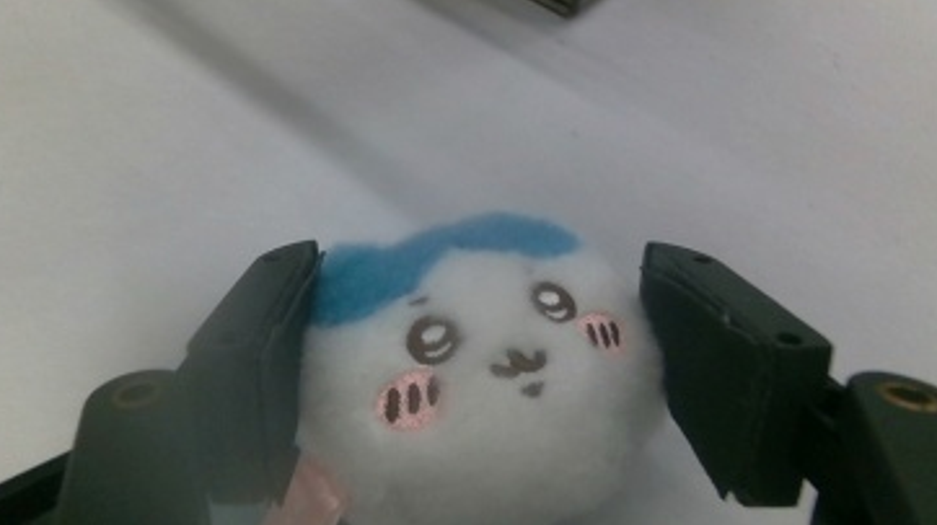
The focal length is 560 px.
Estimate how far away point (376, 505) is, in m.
0.07
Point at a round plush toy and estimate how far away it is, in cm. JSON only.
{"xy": [480, 386], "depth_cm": 7.0}
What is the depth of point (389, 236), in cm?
14.1
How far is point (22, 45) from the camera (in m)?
0.17
